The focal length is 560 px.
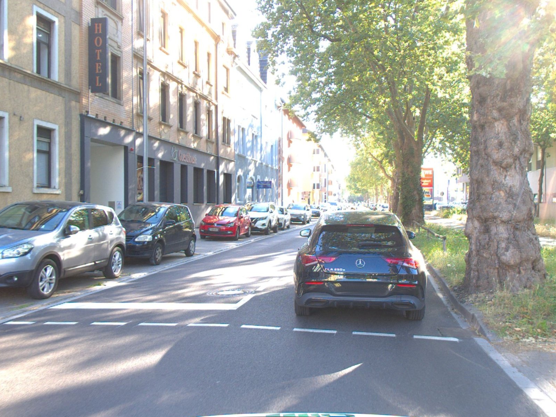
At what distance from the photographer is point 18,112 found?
16169mm

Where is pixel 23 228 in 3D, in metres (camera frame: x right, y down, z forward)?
(-4.56, 0.34, 10.08)

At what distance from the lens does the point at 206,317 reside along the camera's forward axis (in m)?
7.79

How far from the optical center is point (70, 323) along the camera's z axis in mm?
7752

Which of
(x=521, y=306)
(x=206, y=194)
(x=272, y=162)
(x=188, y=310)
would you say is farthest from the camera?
(x=272, y=162)

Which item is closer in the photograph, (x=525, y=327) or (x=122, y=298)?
(x=525, y=327)

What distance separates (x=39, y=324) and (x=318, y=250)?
13.2 feet

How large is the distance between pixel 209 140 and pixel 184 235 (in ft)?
61.4

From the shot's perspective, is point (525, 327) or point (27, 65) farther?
point (27, 65)

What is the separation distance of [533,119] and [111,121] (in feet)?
54.7

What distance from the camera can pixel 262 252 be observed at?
1784 centimetres

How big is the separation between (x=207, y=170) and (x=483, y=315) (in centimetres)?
2780

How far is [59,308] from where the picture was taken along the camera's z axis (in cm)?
894

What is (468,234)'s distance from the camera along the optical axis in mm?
9006

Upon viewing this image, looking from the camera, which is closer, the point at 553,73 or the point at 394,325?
the point at 394,325

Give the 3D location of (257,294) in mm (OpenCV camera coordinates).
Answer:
(-348, 1405, 9604)

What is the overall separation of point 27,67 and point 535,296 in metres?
14.9

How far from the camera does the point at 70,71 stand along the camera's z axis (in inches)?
743

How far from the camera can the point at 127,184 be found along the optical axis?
22.9m

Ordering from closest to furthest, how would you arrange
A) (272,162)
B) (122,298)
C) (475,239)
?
(475,239) < (122,298) < (272,162)

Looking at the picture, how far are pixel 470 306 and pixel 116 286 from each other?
22.2 feet

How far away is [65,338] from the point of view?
669 centimetres

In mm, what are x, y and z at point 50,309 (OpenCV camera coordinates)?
(-3622, 1523, 8951)
